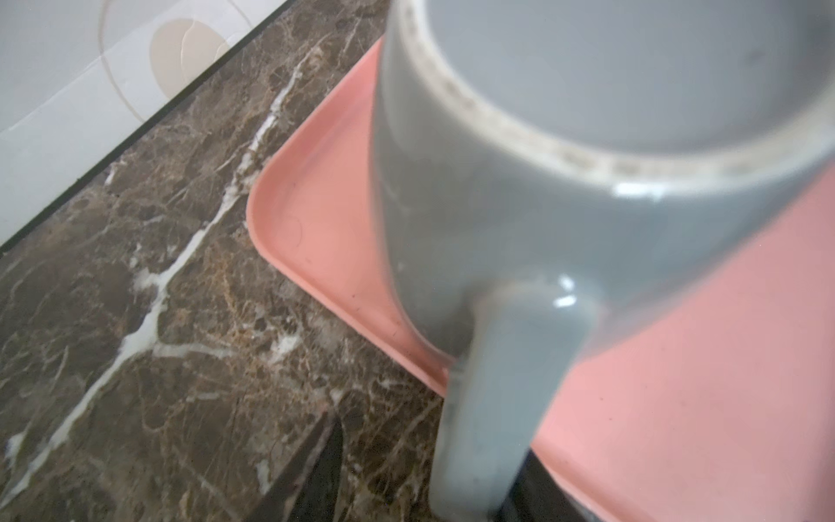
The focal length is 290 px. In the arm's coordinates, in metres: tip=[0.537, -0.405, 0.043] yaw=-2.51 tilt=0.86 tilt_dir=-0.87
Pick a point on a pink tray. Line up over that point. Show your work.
Pink tray: at (688, 428)
Where the gripper would land: (416, 422)
Error right in the image ≈ 0.099 m
Error up in the image ≈ -0.002 m
Image right, in the arm's axes = (cos(yaw), sin(yaw)) = (cos(-2.51), sin(-2.51)) = (-0.807, -0.590)
Image up, in the arm's axes = (-sin(yaw), cos(yaw)) = (0.590, -0.807)
Move = error right * image right + error up * image up = 0.099 * (-0.807, -0.590) + (-0.002) * (0.590, -0.807) = (-0.081, -0.057) m
New position = tip + move = (0.537, -0.405) + (-0.081, -0.057) = (0.456, -0.462) m
Distance to move = sqrt((-0.081)^2 + (-0.057)^2) = 0.099 m
Lined up before the move (within 0.02 m)? 0.099 >= 0.02, so no
